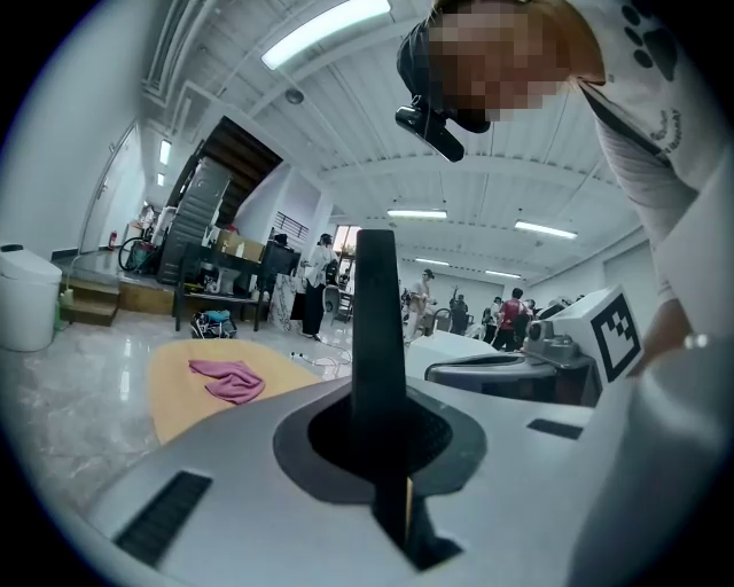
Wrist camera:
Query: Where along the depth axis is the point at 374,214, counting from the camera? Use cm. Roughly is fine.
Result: The point at 374,214 sits about 421 cm away.
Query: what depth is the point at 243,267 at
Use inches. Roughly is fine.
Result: Roughly 65 in.
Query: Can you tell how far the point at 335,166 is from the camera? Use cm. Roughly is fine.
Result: Close to 268 cm.
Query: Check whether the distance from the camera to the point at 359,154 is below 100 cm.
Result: Nope
